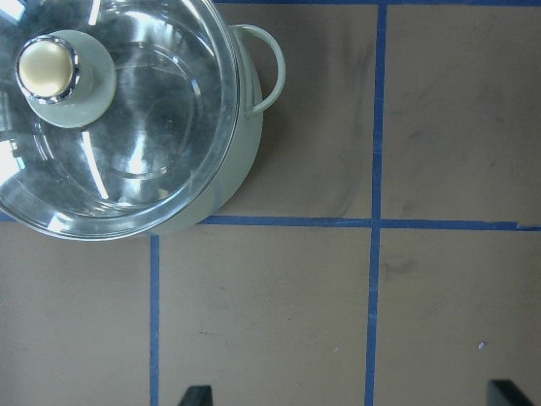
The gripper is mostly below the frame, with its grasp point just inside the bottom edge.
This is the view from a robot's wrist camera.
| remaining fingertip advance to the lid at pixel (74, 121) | 18.5 cm. |
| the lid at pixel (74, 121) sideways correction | 19.0 cm left. |
